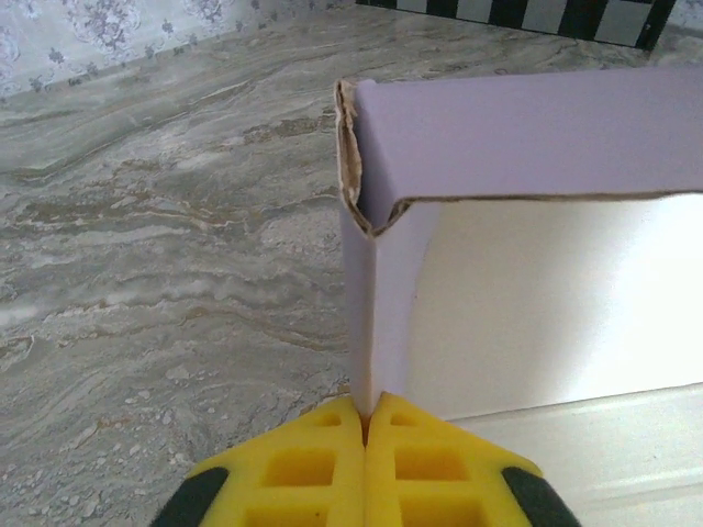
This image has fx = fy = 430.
(1) Work out how far pixel (95, 356) is from the camera's viewpoint. Answer in cm. Digits only.
Solution: 20.1
(2) Work out how far pixel (212, 214) is from the camera's viewpoint. Answer in cm. Digits only.
Solution: 27.1
(3) Work out how far pixel (116, 271) is from the camera's viewpoint. Answer in cm. Digits only.
Solution: 23.8
(4) Work out how far pixel (222, 257) is from the camera's viewpoint. Answer in cm. Digits only.
Solution: 24.6
(5) Work out how far pixel (464, 57) is from the camera's viewpoint. Answer in cm. Digits only.
Solution: 44.2
(6) Work out how far pixel (460, 440) is from the camera's viewpoint. Answer in cm. Digits only.
Solution: 7.1
